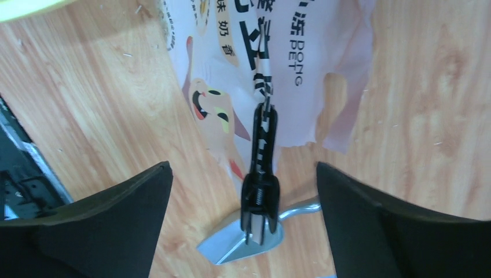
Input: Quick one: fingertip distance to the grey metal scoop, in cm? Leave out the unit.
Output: 29.2
